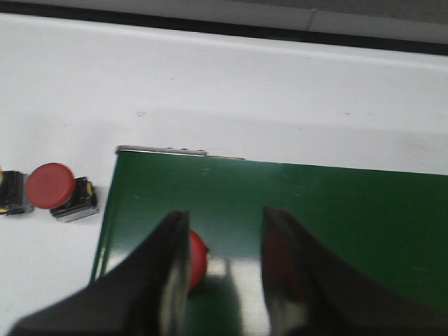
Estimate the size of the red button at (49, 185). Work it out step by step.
Real size ≈ 3.8 cm
Edge pixels: (26, 185), (74, 185)
Size in pixels = 74 - 26 = 48 px
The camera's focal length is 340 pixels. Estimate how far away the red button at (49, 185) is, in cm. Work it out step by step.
Depth = focal length * real size / size in pixels = 340 * 3.8 / 48 = 26.9 cm
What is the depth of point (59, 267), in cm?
32.5
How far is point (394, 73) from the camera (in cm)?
40.8
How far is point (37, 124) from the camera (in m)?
0.375
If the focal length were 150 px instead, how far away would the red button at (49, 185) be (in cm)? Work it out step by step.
Depth = focal length * real size / size in pixels = 150 * 3.8 / 48 = 11.9 cm
